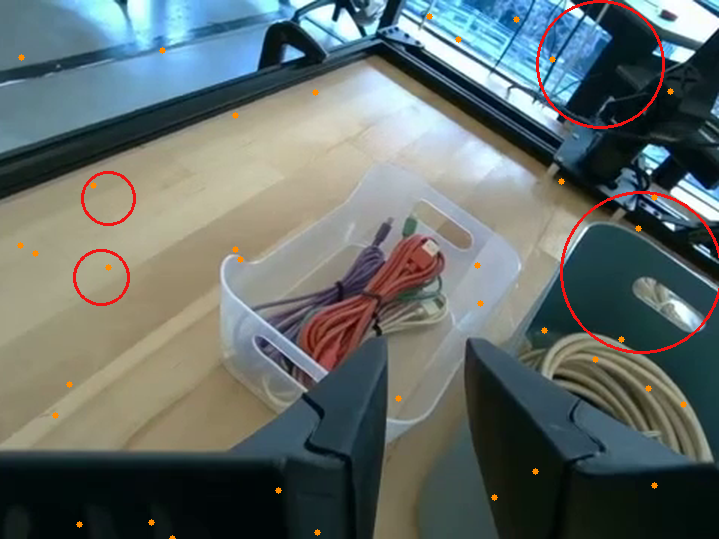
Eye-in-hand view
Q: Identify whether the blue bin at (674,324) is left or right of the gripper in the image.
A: right
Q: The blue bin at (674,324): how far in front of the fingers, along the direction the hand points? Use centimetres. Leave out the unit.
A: 25.2
